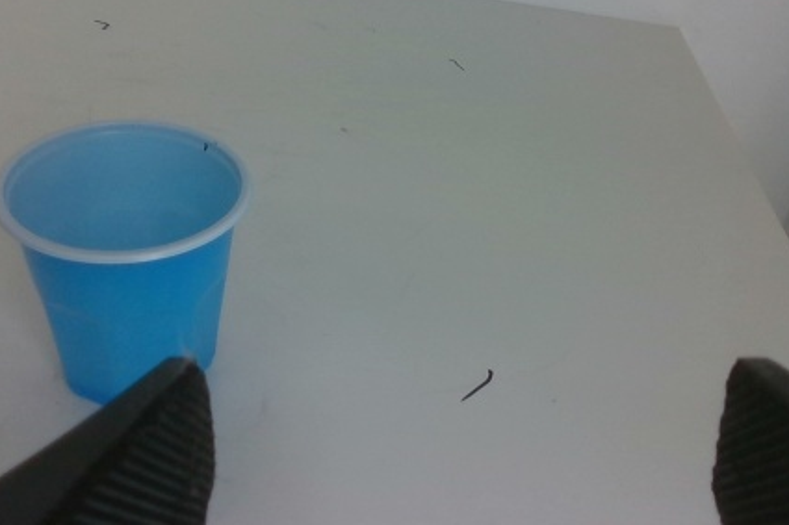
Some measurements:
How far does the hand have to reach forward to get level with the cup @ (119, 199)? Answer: 17.4cm
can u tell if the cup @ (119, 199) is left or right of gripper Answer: left
